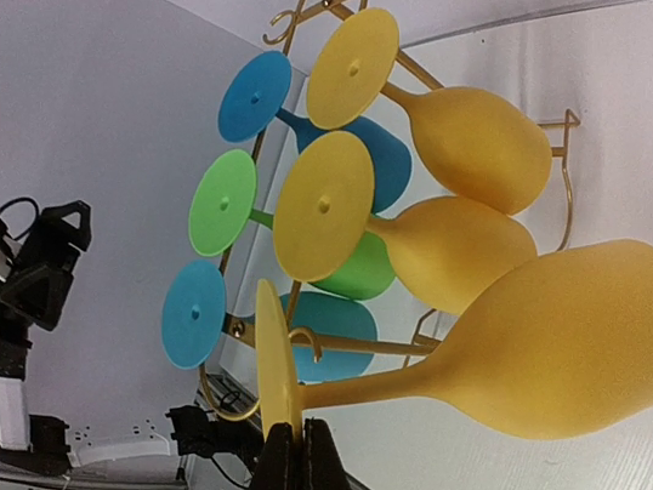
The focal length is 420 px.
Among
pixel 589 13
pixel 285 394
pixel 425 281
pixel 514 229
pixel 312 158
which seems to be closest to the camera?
pixel 285 394

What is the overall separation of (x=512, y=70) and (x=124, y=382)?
2.989ft

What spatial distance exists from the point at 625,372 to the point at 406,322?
1.468ft

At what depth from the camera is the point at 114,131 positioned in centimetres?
71.1

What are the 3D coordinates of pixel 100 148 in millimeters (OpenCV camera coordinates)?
(-429, -182, 697)

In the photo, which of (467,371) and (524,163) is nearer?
(467,371)

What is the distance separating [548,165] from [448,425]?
1.101 feet

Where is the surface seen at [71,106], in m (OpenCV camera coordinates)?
(-0.477, -0.258, 0.649)

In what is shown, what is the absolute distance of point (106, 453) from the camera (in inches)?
22.30

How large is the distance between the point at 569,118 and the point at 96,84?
0.79 meters

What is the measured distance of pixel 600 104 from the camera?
40.4 centimetres

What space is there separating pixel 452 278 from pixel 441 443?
0.32 meters

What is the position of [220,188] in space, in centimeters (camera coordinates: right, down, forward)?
(-7.3, -3.9, 28.0)

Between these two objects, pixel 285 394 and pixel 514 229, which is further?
pixel 514 229

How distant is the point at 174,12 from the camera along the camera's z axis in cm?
74.1

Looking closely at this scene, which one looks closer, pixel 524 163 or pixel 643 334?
pixel 643 334

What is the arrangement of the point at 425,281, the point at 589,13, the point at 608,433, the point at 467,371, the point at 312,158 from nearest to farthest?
the point at 467,371, the point at 312,158, the point at 425,281, the point at 608,433, the point at 589,13

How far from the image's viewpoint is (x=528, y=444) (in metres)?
0.38

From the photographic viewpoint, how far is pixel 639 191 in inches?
13.95

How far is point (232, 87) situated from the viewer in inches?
11.86

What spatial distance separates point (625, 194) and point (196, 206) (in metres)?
0.42

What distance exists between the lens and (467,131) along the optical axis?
0.791ft

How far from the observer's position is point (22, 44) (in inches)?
22.28
